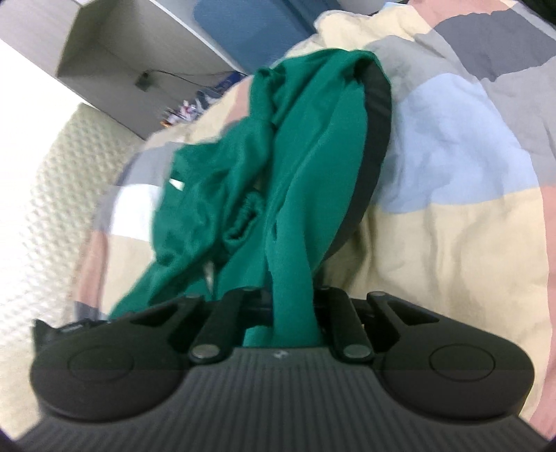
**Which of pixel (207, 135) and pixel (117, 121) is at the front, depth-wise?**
pixel (207, 135)

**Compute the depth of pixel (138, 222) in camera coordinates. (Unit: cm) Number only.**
67.8

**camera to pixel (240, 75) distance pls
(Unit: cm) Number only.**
129.1

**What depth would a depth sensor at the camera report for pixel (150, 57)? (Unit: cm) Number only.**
114.4

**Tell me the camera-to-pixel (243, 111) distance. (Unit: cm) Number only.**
64.3

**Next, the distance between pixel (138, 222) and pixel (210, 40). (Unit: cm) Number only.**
107.9

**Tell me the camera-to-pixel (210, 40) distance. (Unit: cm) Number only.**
113.0

